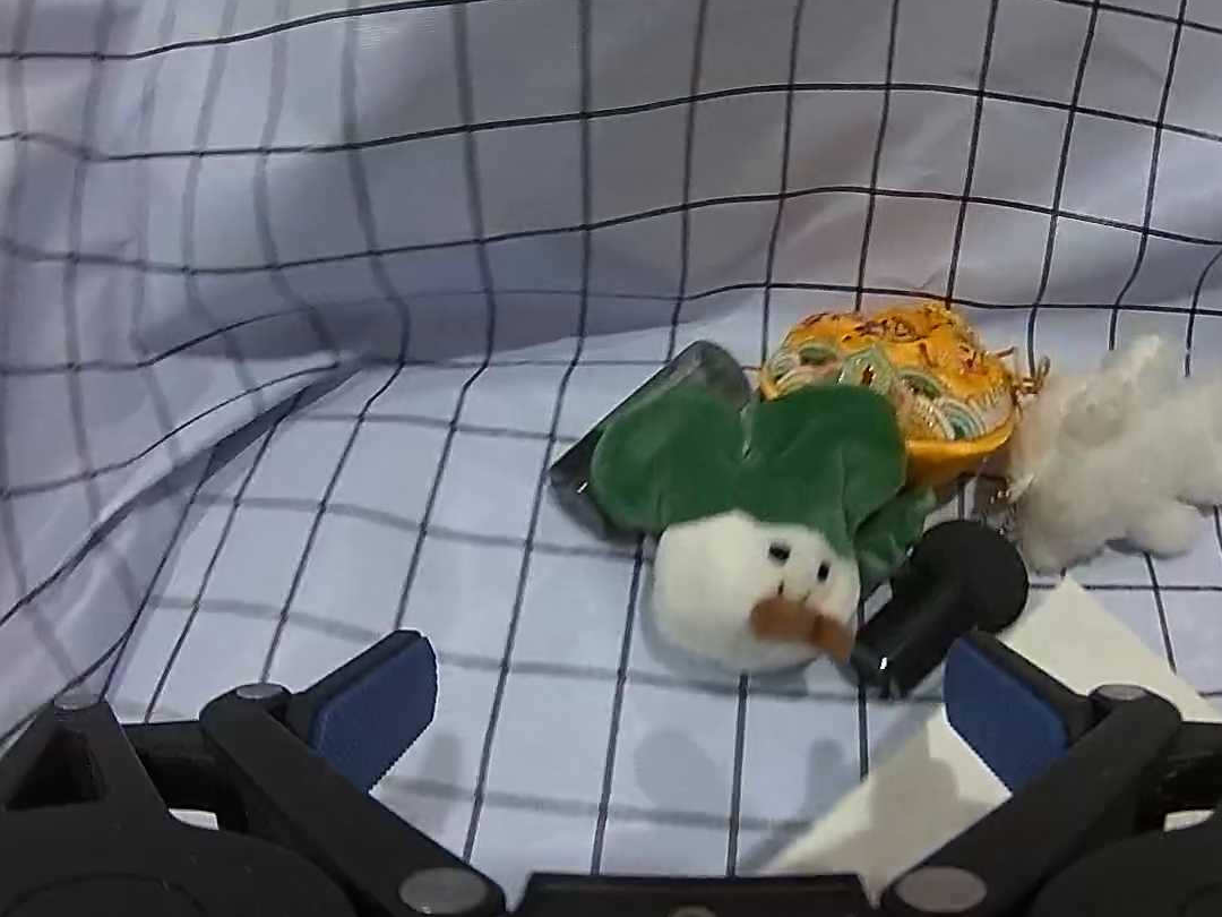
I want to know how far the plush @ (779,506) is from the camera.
The camera is separated from the plush @ (779,506) by 8.2 in.
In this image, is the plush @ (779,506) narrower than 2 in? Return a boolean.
False
